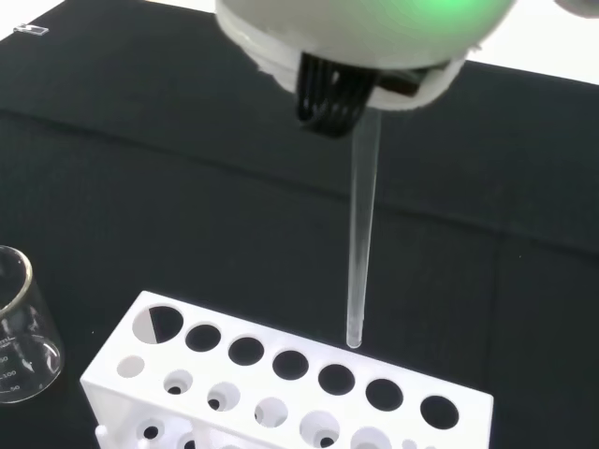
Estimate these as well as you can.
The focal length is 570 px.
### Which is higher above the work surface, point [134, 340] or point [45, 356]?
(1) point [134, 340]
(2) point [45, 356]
1

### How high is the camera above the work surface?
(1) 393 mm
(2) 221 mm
1

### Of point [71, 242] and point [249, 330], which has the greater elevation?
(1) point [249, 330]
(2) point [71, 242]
1

